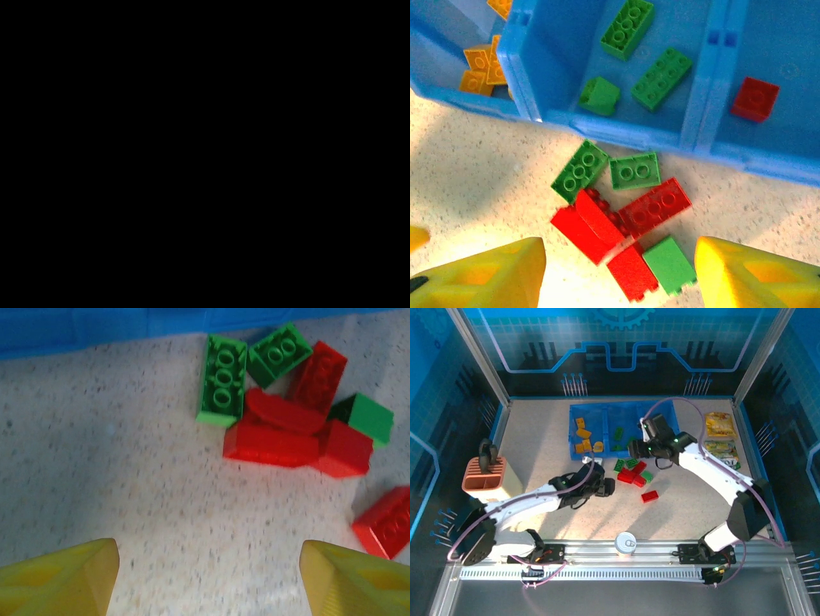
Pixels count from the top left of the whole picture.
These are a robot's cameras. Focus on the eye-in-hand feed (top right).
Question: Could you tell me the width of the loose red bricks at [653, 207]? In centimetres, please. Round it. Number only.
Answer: 3

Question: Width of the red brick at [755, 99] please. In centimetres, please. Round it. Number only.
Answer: 3

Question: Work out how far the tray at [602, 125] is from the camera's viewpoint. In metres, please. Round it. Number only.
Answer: 0.23

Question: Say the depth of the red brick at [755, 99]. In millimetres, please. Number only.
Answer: 234

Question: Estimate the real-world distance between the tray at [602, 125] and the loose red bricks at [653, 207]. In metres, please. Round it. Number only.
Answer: 0.09

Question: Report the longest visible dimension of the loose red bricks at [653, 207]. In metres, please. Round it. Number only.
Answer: 0.06

